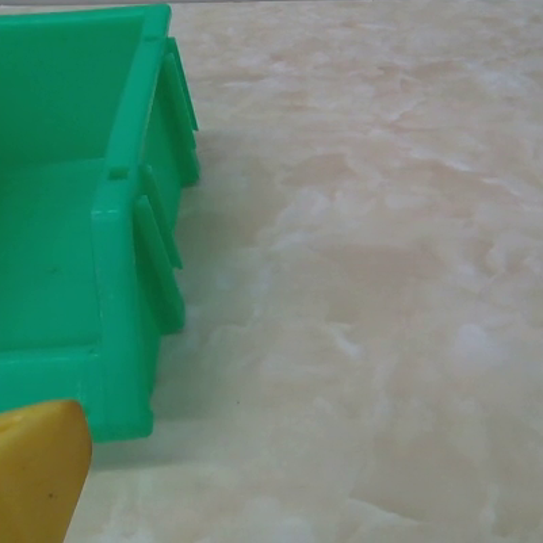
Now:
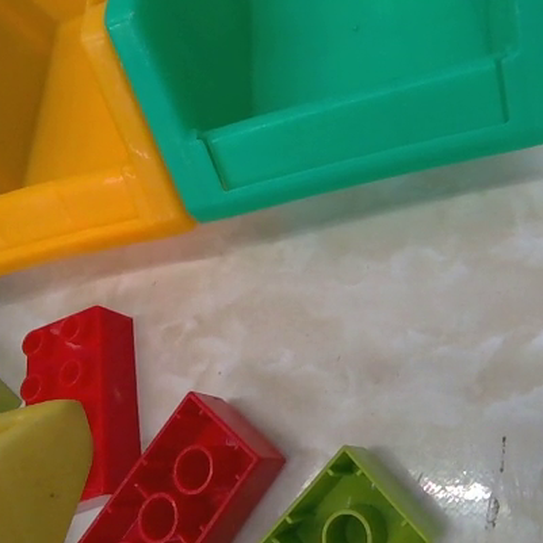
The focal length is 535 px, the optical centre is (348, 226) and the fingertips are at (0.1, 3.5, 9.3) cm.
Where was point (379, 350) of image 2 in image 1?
out of view
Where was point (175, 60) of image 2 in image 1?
out of view
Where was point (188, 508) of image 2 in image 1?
out of view
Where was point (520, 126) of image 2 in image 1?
[101, 421]
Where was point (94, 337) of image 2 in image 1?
out of view
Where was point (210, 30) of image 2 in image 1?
out of view
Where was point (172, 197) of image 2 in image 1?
out of view
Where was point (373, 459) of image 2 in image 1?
out of view
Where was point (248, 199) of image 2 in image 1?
out of view
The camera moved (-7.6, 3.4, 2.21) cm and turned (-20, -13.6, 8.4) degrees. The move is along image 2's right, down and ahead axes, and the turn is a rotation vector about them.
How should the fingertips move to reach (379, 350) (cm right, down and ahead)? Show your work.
Match in image 1: out of view, so can't triangulate
Depth by eye ≈ 17.2 cm
Right of the camera = (x − centre x) × depth ÷ focal length = (379 − 348) × 17.2 ÷ 535 = 1.0 cm
Down from the camera = (y − centre y) × depth ÷ focal length = (350 − 226) × 17.2 ÷ 535 = 4.0 cm
Offset = (right, down, depth) − fingertips = (1.0, 4.0, 17.2) − (0.1, 3.5, 9.3) = (0.9, 0.5, 7.9) cm
If I closed now, would that point be between the fingertips? no
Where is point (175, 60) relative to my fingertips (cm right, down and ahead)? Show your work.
Match in image 1: out of view, so can't triangulate
Depth by eye ≈ 16.7 cm
Right of the camera = (x − centre x) × depth ÷ focal length = (175 − 348) × 16.7 ÷ 535 = -5.4 cm
Down from the camera = (y − centre y) × depth ÷ focal length = (60 − 226) × 16.7 ÷ 535 = -5.2 cm
Offset = (right, down, depth) − fingertips = (-5.4, -5.2, 16.7) − (0.1, 3.5, 9.3) = (-5.5, -8.7, 7.4) cm
If I closed now, would that point be between the fingertips? no
